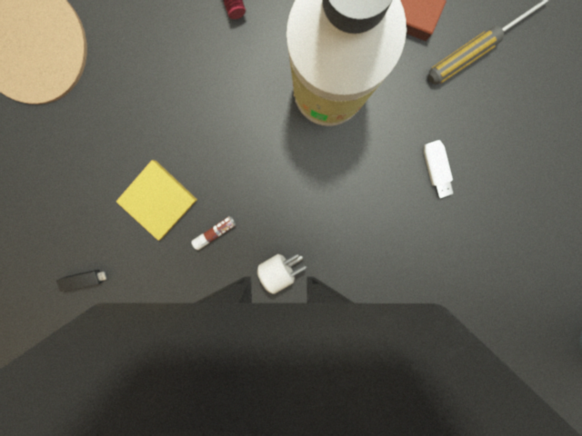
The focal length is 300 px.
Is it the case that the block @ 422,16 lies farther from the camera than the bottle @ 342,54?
yes

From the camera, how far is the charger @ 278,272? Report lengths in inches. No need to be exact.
10 inches

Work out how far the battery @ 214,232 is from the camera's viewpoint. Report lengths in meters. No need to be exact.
0.28 meters

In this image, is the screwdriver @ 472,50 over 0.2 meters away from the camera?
yes

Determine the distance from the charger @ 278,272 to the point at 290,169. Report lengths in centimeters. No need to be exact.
9 centimeters

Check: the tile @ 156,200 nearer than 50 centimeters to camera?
yes

